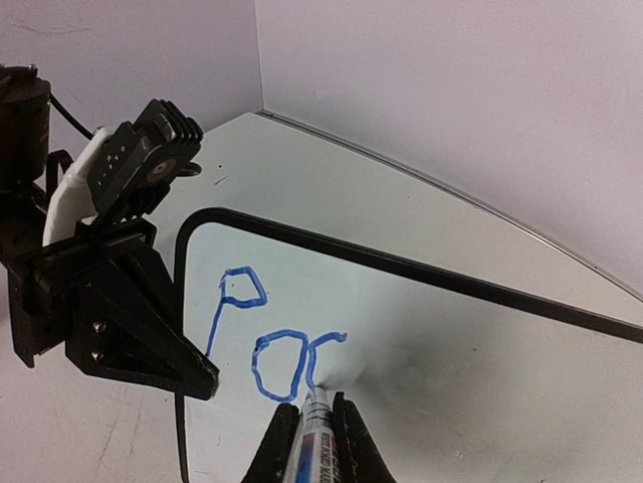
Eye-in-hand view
Is the white marker @ x=313, y=447 in front of pixel x=240, y=190, as seen from the camera? Reply YES or NO. YES.
Is pixel x=77, y=91 in front of pixel x=598, y=112, as seen from the camera? Reply YES or NO. NO.
Is pixel x=419, y=151 in front of pixel x=516, y=374, as seen from the camera? Reply YES or NO. NO.
Is pixel x=135, y=467 in front of pixel x=91, y=303, as seen from the camera? Reply YES or NO. NO.
how far is the white marker @ x=313, y=447 from pixel x=516, y=374 in real life 84 mm.
